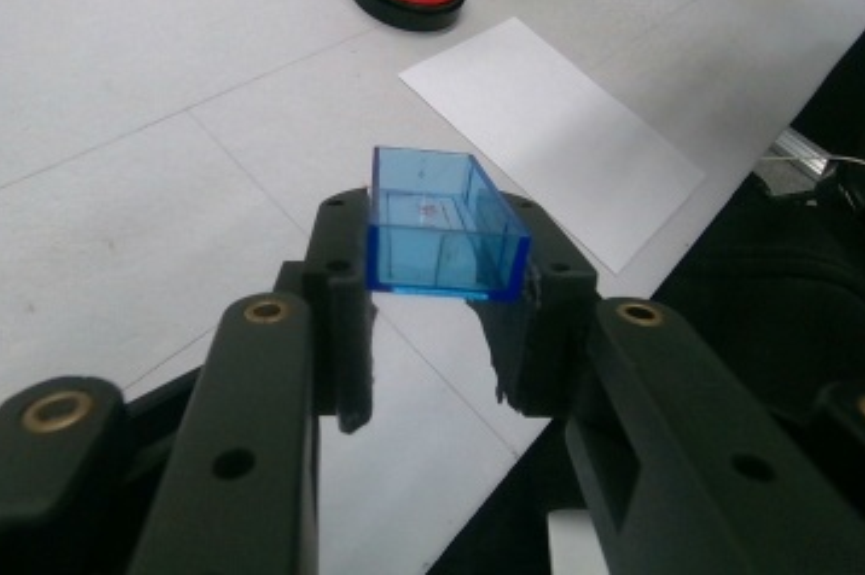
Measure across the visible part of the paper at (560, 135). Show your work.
True span ≈ 14.8 cm
Endpoints: (459, 46), (661, 225)
Span in pixels = √((661 − 459)² + (225 − 46)²) = 270 px
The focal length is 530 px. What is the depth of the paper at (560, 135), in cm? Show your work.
Depth = focal length × true span / span in pixels = 530 × 14.8 / 270 = 29.1 cm
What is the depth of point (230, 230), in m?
0.207
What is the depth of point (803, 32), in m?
0.404
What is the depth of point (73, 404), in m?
0.061
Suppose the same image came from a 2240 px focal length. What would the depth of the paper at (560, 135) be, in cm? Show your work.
Depth = focal length × true span / span in pixels = 2240 × 14.8 / 270 = 122.8 cm
